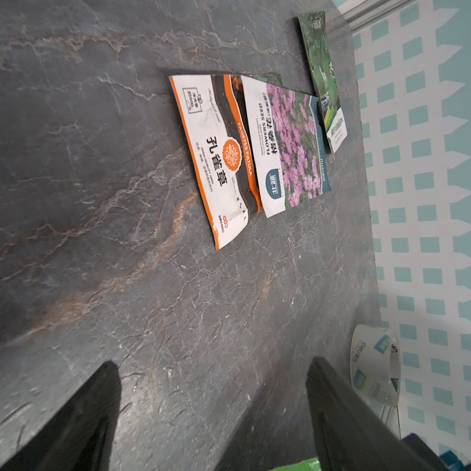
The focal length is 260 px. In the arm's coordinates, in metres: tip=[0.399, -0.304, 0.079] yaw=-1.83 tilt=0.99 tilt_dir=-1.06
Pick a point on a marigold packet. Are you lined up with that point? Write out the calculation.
Marigold packet: pixel (207, 102)
Spot straight below the gripper: (124, 346)
Offset right in the image ≈ 0.050 m
Offset up in the image ≈ 0.148 m
Image right, in the arm's axes = (cos(yaw), sin(yaw)) = (cos(-1.83), sin(-1.83)) = (-0.256, -0.967)
Image up, in the arm's axes = (-sin(yaw), cos(yaw)) = (0.967, -0.256)
Move = offset right · image right + offset up · image up = 0.050 · (-0.256, -0.967) + 0.148 · (0.967, -0.256) = (0.130, -0.086) m
Goal = tip + move = (0.399, -0.304) + (0.130, -0.086) = (0.529, -0.390) m
Distance to move = √(0.130² + (-0.086)²) = 0.156 m
Lined up (within 0.02 m)? 0.156 ≥ 0.02, so no
